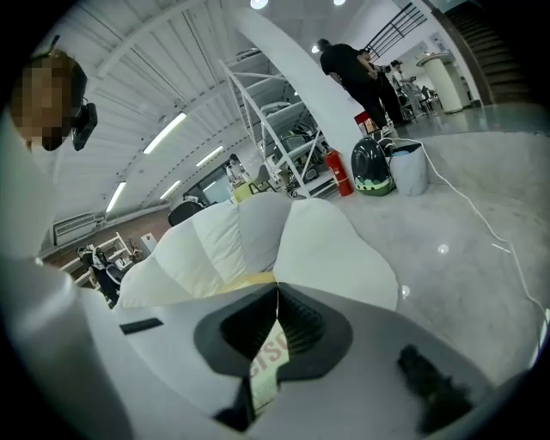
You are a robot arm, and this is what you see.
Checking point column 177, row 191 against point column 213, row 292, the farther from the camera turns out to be point column 177, row 191.
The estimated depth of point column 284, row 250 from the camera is sixteen inches.
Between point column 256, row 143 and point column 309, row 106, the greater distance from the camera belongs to point column 256, row 143.
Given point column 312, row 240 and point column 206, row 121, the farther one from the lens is point column 206, row 121.
